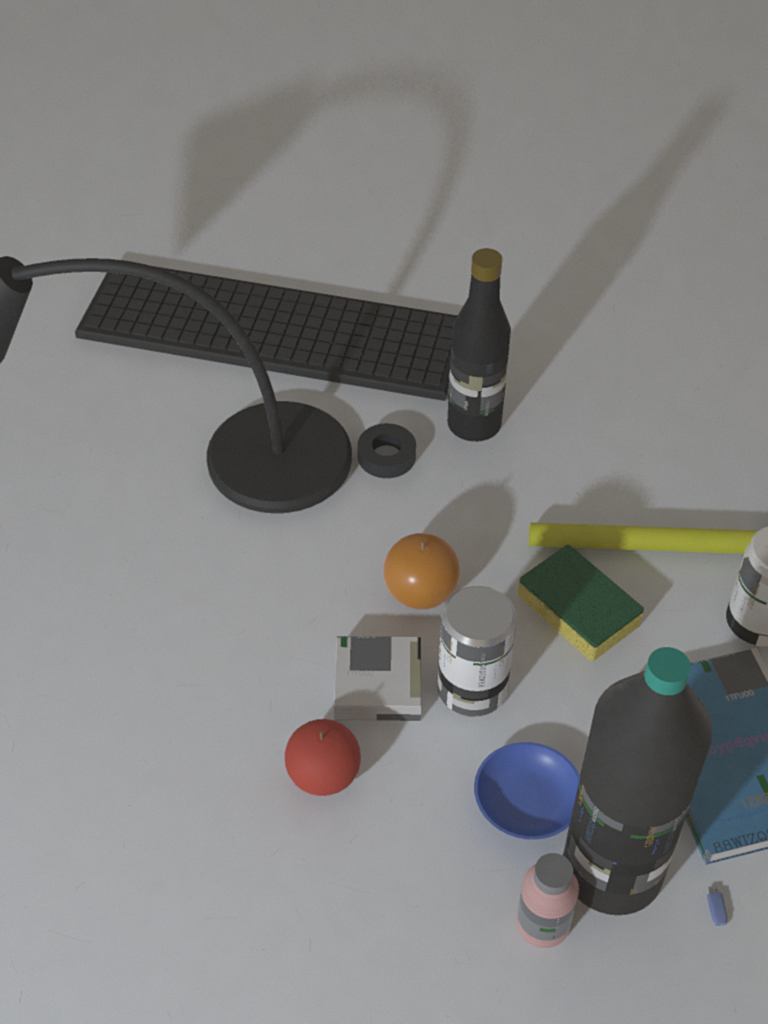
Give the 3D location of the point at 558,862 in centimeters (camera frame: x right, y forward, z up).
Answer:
(13.8, 114.9, -27.8)

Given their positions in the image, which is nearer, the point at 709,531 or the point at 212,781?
the point at 212,781

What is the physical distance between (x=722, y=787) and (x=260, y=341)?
2.360 ft

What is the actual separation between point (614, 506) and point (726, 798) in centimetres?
35.7

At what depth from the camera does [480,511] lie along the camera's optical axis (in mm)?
1509

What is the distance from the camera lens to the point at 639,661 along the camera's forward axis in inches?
54.69

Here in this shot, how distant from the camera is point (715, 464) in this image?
155.3cm

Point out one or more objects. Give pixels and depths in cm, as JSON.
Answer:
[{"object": "book", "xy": [732, 757], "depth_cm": 130.1}, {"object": "plug", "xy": [717, 906], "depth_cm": 122.1}]

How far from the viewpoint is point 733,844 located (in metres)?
1.246

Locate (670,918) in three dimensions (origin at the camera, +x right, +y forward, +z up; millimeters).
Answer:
(241, 1222, -342)

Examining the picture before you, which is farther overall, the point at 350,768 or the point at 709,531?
the point at 709,531

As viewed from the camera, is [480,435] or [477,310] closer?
[477,310]

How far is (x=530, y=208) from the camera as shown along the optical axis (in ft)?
6.006

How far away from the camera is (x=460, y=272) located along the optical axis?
68.94 inches

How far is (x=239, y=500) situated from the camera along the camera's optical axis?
1499 mm

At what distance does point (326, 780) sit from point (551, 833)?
199mm

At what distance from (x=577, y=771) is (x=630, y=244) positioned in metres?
0.761

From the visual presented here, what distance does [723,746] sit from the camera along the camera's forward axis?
4.291 ft
